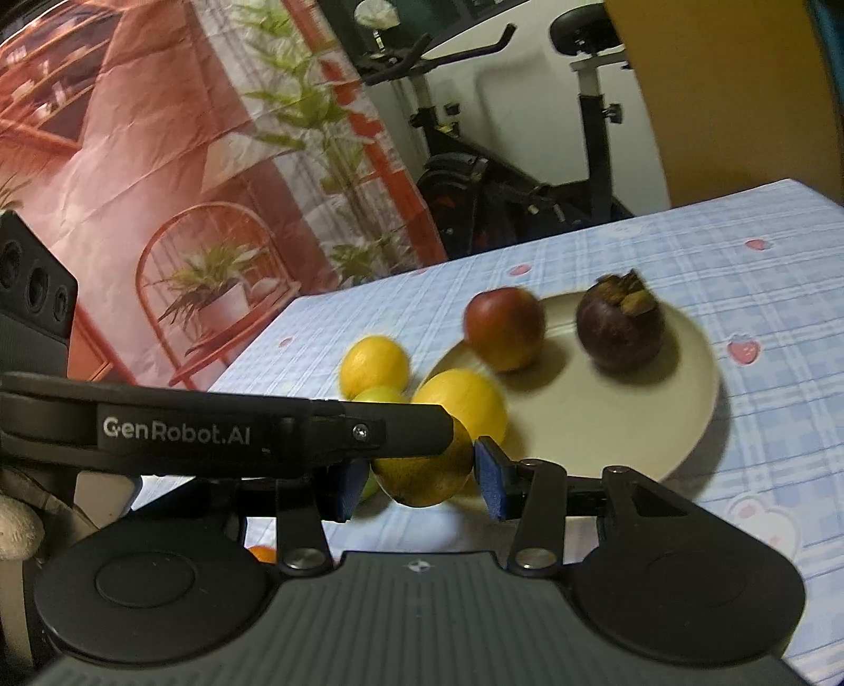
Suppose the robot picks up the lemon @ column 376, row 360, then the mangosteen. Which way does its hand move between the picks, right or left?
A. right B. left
A
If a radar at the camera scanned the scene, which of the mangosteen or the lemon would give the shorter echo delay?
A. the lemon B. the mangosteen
B
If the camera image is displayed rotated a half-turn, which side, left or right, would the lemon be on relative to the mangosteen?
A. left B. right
B
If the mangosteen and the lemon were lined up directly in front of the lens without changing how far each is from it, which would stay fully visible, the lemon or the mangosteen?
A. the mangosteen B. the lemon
A
